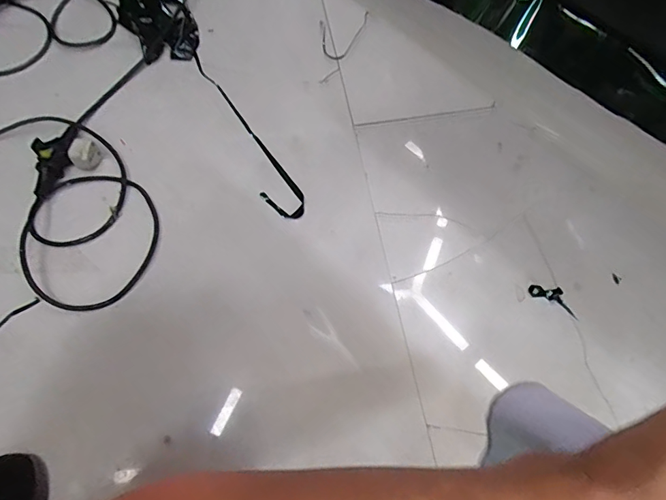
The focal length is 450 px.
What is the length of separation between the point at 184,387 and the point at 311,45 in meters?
0.591

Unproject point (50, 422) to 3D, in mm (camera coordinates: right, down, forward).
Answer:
(-334, 203, 533)

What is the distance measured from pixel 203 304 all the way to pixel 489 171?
0.470 metres

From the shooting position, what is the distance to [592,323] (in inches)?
22.84

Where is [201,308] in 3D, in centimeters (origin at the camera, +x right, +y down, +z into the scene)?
(-17.3, 7.7, 59.5)

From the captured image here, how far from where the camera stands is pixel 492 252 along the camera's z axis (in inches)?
23.82

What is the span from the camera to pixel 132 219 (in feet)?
2.094

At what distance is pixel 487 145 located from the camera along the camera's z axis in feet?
2.323

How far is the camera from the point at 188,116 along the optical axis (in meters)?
0.737

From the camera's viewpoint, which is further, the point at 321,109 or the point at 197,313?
the point at 321,109

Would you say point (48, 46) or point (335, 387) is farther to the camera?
point (48, 46)

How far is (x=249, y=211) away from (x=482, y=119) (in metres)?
0.393

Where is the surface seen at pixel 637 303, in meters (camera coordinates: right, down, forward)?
(0.397, 0.070, 0.588)

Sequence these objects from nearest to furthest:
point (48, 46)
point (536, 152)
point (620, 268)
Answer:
point (620, 268) → point (536, 152) → point (48, 46)

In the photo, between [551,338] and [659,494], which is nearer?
[659,494]

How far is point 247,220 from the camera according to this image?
0.656 m

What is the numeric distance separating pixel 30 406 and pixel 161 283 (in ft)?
0.672

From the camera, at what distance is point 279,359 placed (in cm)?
55.9

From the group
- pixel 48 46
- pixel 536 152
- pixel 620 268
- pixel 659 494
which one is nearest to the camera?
pixel 659 494

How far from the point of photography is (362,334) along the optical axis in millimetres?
570

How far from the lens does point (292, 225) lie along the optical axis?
646mm

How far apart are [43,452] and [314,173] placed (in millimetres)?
490

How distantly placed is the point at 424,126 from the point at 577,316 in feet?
1.191
